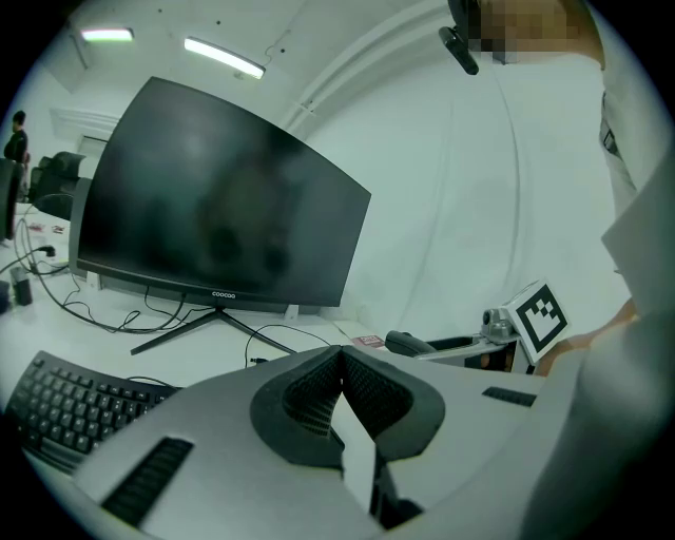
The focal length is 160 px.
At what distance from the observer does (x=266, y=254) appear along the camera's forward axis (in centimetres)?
30.6

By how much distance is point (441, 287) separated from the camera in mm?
486

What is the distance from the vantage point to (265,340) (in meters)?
0.337

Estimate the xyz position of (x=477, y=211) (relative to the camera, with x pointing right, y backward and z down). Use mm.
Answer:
(474, -430, -202)

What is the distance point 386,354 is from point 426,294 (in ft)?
1.678

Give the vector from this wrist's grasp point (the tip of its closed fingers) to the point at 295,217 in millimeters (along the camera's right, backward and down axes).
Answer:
(-102, -218, -166)

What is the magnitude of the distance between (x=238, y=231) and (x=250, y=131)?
0.640 feet

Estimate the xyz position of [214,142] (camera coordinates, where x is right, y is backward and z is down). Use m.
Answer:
(-0.216, -0.188, -0.220)

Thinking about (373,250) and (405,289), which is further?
(373,250)

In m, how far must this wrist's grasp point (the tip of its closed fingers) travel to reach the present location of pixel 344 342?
0.409

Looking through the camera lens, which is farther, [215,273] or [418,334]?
[418,334]

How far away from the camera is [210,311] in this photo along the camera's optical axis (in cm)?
34.1

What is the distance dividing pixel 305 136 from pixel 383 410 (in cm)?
344.1

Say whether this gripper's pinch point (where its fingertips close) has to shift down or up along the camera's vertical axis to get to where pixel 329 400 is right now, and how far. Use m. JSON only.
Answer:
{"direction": "down", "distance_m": 0.025}

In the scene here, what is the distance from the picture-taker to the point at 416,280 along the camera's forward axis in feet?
1.838

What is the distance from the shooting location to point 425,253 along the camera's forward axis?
0.553 m

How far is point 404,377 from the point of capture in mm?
61

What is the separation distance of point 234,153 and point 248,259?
7.94 inches

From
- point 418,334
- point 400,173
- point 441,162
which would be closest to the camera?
point 418,334

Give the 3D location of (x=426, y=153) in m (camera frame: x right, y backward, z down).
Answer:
(0.419, -0.611, -0.563)

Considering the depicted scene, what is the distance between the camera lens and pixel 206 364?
20.7cm

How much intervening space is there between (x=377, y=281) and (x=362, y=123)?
140.3cm

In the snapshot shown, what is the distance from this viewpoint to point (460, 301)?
1.413ft

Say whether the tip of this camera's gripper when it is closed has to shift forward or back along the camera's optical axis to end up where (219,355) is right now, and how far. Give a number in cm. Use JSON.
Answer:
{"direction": "forward", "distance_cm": 13.1}

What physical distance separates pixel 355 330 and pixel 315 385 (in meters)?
0.545

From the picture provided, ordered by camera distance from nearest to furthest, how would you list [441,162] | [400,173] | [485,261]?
[485,261] → [441,162] → [400,173]

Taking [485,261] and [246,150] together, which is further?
[485,261]
